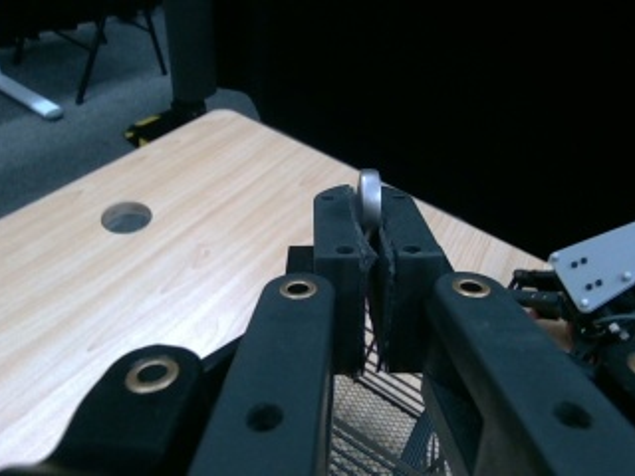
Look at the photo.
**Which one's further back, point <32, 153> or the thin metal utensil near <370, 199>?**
point <32, 153>

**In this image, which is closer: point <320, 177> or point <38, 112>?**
point <320, 177>

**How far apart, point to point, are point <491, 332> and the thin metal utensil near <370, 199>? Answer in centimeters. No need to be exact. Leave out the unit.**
5

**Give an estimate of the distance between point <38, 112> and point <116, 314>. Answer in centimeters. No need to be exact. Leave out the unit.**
165

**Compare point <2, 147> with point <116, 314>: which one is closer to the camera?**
point <116, 314>

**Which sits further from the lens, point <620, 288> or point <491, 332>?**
point <620, 288>

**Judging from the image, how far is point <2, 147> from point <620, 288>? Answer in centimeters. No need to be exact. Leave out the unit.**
183

